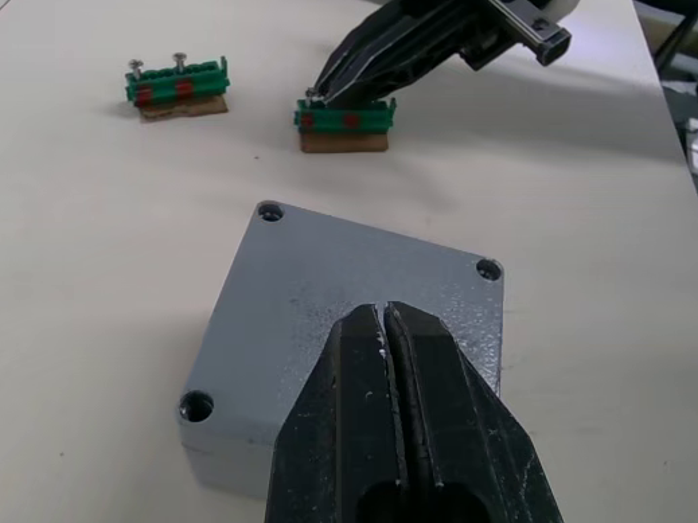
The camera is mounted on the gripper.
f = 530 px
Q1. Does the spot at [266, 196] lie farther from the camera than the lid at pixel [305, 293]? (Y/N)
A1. Y

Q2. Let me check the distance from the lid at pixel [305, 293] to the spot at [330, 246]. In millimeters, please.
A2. 18 mm

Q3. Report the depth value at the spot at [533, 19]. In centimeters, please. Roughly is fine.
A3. 21 cm

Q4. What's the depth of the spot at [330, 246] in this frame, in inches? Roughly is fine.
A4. 6 in

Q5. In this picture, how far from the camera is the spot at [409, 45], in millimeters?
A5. 227 mm

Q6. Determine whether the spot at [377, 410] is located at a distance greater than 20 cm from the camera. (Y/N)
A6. N

